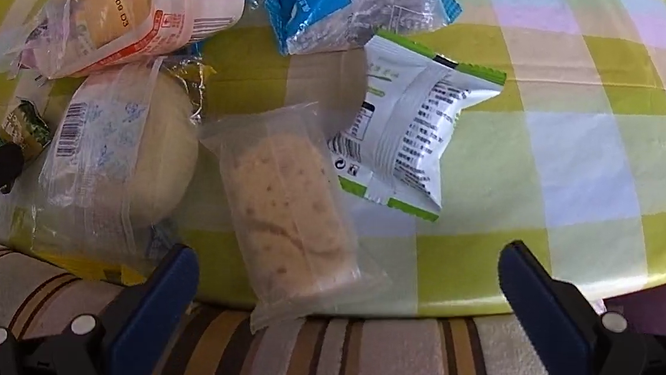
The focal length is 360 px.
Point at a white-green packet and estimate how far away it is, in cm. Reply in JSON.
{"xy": [388, 154], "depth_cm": 12.7}
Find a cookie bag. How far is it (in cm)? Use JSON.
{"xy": [296, 237], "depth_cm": 12.2}
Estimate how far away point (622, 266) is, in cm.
12.2
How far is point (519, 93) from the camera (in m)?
0.162
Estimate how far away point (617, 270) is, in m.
0.122
